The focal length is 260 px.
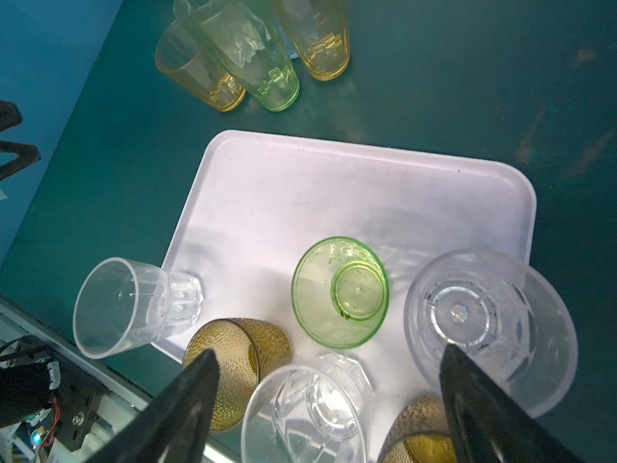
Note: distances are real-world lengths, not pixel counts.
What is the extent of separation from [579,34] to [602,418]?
313 millimetres

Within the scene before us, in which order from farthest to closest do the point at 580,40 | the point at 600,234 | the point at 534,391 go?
the point at 580,40 > the point at 600,234 > the point at 534,391

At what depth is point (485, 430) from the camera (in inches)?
2.84

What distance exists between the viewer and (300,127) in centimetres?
33.2

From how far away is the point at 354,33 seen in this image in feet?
1.08

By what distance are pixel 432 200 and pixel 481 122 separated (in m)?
0.09

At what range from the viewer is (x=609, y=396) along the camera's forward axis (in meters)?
0.18

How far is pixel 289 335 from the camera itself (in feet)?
0.93

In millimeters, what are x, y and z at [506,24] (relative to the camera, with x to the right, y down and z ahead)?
(216, -210, 255)

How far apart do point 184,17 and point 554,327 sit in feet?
1.17

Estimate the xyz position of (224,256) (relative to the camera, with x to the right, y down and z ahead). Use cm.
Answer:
(-10.3, 2.7, 33.3)

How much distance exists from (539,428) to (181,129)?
48.2cm

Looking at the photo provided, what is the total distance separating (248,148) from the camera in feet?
1.16

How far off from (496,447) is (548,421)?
19.5 centimetres

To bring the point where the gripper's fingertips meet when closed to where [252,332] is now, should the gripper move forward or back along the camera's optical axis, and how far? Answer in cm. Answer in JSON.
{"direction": "forward", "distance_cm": 11.7}

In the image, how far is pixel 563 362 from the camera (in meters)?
0.13

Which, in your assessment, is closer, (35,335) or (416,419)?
(416,419)

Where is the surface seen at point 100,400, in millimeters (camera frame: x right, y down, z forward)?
(-261, 197, 360)

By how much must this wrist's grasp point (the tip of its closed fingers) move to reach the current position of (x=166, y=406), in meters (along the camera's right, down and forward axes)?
(-0.041, -0.002, -0.025)

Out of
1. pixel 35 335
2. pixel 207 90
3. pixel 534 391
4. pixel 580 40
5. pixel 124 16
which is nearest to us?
pixel 534 391

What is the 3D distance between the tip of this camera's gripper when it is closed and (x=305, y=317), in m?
0.11

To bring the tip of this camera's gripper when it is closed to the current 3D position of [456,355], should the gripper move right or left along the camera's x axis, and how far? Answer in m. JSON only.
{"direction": "right", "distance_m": 0.044}

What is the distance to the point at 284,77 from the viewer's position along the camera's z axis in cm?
31.1

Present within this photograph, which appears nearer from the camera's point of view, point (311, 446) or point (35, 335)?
point (311, 446)

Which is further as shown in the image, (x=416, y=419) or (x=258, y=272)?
(x=258, y=272)

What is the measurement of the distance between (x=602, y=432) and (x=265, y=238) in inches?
12.44

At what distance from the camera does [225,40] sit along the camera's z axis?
0.24m
